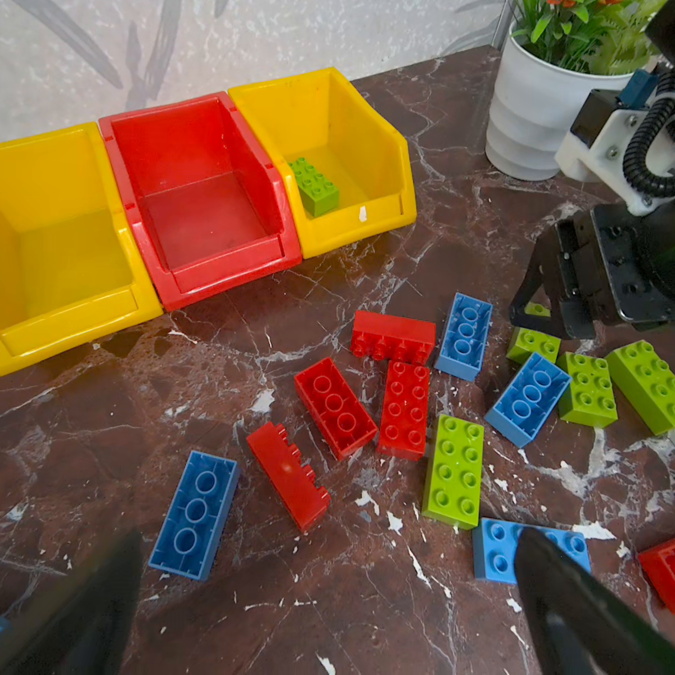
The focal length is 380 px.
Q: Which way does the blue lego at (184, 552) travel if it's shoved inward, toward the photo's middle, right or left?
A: right
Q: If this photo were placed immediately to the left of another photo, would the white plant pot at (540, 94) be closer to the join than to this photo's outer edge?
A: yes
